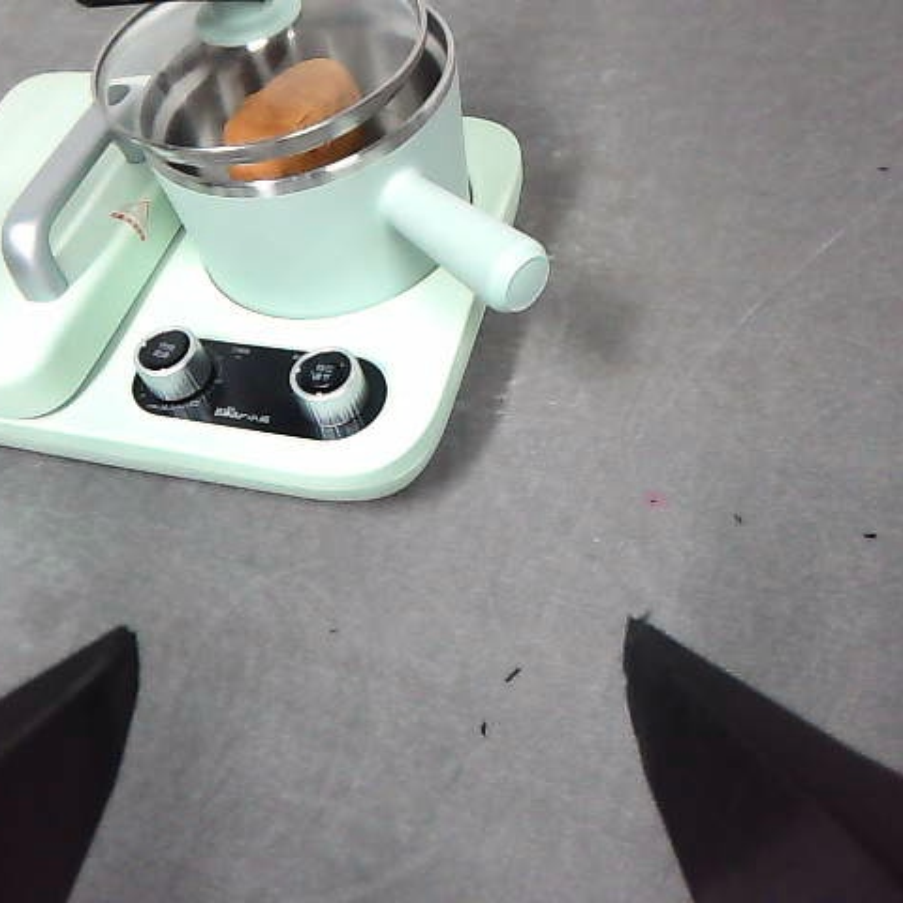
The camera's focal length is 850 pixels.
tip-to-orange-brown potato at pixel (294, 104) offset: Left by 4.0 centimetres / up by 7.8 centimetres / forward by 32.4 centimetres.
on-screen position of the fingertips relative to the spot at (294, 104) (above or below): Below.
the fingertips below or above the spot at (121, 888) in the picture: Above.
